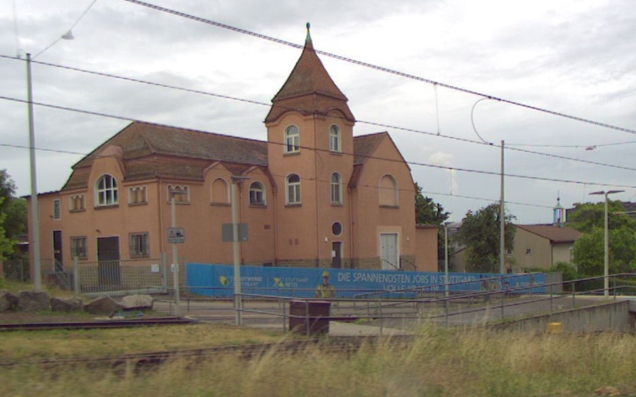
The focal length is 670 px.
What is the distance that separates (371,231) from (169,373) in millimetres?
46692

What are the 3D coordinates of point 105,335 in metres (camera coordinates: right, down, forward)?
(-4.72, 2.91, 14.48)

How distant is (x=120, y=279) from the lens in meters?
45.4

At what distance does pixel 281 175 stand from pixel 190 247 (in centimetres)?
1030

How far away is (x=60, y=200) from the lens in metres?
50.0

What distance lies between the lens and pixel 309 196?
50664 millimetres

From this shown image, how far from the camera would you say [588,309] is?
75.0ft

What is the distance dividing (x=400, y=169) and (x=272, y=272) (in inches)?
889

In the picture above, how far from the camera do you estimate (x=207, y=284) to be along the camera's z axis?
123 ft

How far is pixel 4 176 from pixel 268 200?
22.9 metres

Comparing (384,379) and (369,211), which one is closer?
(384,379)

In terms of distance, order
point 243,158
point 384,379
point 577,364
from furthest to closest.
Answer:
point 243,158
point 577,364
point 384,379

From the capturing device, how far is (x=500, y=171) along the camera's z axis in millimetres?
53399

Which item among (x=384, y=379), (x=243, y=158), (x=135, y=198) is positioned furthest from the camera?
(x=243, y=158)

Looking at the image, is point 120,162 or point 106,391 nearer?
point 106,391

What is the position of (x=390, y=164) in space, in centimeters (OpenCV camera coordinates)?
(615, -264, 5801)

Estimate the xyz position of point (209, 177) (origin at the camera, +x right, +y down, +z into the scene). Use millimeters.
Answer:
(-7672, -1401, 47534)

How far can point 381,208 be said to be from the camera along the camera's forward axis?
56253 millimetres

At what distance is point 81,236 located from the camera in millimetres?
48415

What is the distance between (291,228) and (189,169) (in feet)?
31.5

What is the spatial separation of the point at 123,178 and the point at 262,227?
11.6 m

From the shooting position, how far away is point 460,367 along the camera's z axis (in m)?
8.87
